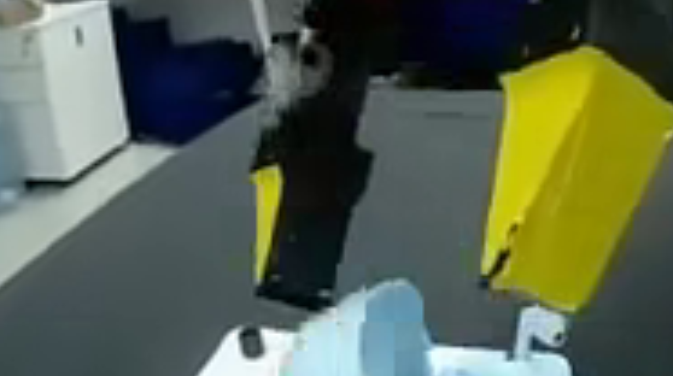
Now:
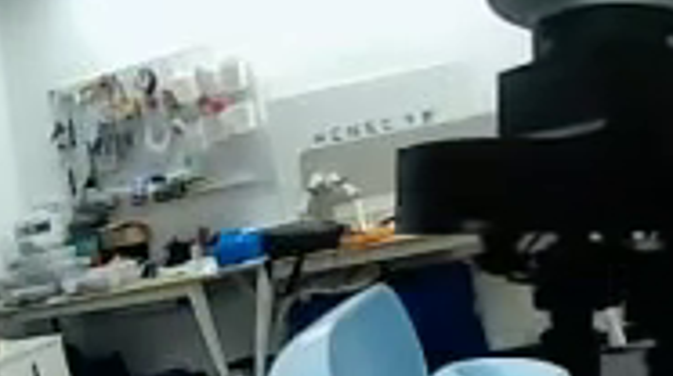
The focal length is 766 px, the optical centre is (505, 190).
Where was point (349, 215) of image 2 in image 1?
out of view
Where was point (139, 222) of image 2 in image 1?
out of view
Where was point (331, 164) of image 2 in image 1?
out of view
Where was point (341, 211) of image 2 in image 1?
out of view
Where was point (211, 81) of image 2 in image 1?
out of view
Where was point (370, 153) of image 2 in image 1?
out of view
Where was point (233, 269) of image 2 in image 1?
out of view
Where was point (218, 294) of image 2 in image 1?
out of view
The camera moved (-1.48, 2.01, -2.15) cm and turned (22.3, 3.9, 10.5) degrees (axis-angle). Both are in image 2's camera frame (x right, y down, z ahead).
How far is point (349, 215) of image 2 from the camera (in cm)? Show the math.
In image 1: out of view, so can't triangulate
Estimated depth ≈ 305.5 cm
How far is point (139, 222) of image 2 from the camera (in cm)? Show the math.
In image 1: out of view, so can't triangulate
Estimated depth ≈ 327.3 cm
